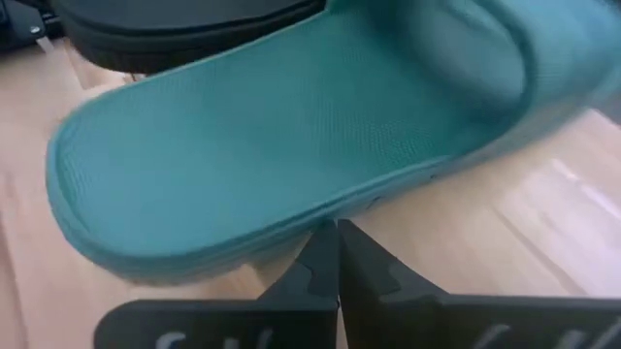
Could you figure out which of the teal green rubber slide at (290, 145) and the spot at pixel (609, 269) is farther away?
the spot at pixel (609, 269)

Could you figure out which of the spot at pixel (225, 201) and the spot at pixel (38, 113) is farther away?
the spot at pixel (38, 113)

Could you figure out which of the spot at pixel (167, 189) and the spot at pixel (393, 91) is farther away?
the spot at pixel (393, 91)

